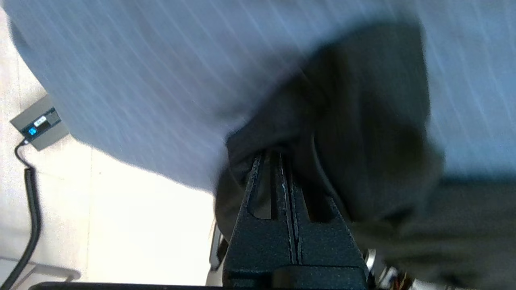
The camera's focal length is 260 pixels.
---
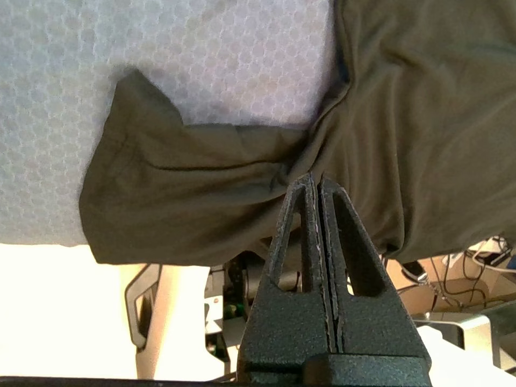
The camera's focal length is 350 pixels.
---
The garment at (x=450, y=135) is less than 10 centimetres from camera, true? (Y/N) N
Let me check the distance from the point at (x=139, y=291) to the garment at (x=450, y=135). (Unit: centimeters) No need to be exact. about 62 centimetres
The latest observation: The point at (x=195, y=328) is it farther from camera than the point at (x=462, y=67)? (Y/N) Y
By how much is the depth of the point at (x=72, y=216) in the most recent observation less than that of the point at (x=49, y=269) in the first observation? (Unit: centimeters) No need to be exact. 65 centimetres
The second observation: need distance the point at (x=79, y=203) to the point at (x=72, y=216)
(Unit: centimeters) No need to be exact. about 2 centimetres
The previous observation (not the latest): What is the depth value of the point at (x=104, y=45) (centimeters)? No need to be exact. about 11 centimetres
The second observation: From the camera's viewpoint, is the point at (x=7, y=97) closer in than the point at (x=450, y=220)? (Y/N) Y
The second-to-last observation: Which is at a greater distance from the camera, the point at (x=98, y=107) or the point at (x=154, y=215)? the point at (x=154, y=215)
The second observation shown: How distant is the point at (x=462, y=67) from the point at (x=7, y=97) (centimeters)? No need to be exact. about 27 centimetres
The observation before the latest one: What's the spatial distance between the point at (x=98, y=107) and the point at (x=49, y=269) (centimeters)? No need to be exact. about 105 centimetres
